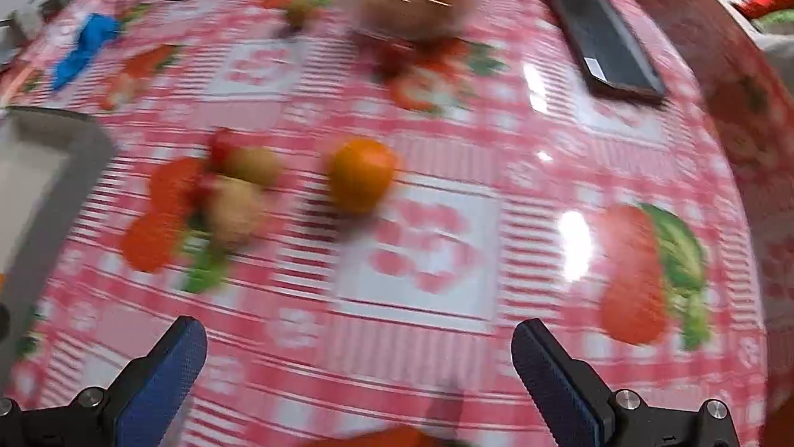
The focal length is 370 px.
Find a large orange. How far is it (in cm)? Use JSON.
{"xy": [360, 170], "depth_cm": 14.7}
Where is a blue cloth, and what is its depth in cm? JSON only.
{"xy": [100, 28], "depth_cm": 29.8}
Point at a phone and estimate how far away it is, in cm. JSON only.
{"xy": [615, 65], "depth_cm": 19.7}
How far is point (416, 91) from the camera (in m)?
0.21
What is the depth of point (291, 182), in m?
0.18
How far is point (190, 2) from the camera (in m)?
0.32
